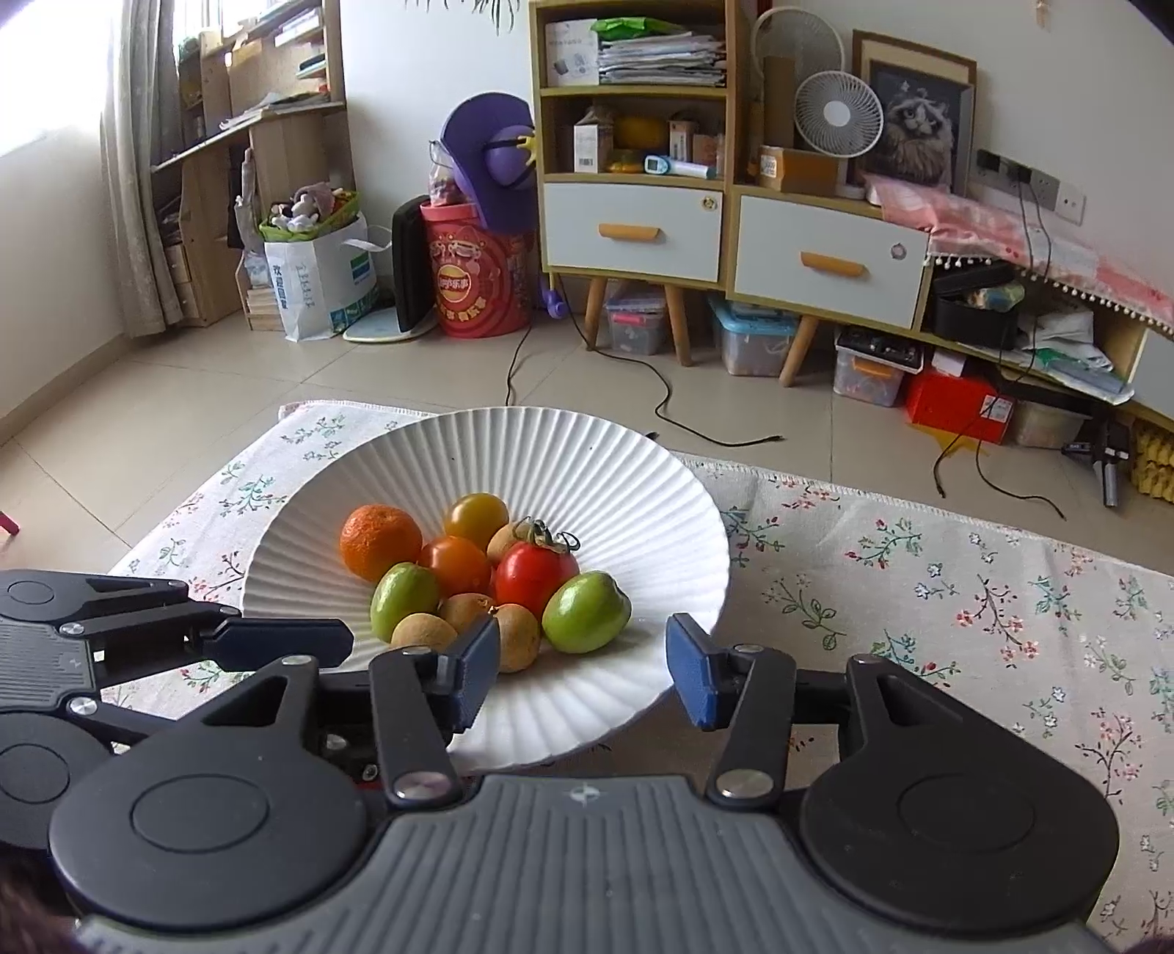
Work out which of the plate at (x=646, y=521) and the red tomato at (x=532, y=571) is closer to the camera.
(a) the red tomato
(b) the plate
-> a
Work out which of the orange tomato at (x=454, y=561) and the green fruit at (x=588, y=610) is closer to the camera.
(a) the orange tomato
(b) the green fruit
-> b
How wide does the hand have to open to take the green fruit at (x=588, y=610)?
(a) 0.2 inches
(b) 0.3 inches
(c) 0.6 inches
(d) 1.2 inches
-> d
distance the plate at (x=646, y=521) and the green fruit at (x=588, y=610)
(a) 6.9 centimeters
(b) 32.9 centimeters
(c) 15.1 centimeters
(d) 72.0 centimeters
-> a
